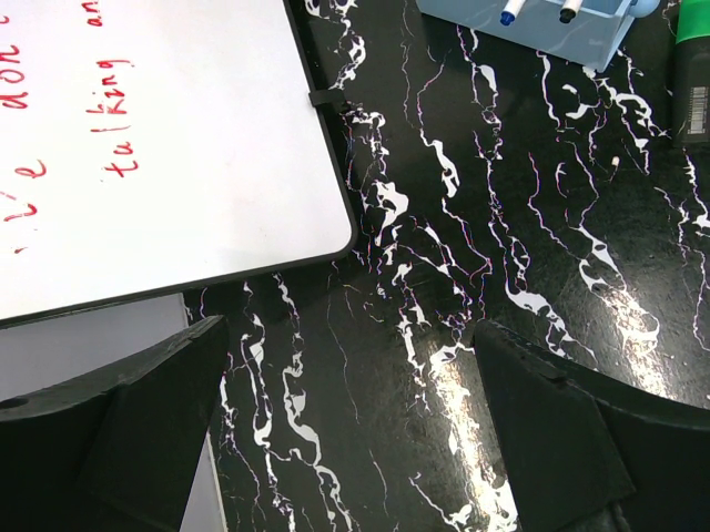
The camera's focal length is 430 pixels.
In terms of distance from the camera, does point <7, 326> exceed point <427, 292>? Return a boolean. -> false
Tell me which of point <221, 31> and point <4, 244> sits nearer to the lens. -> point <4, 244>
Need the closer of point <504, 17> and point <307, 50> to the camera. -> point <504, 17>
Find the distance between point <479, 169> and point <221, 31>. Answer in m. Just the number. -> 0.255
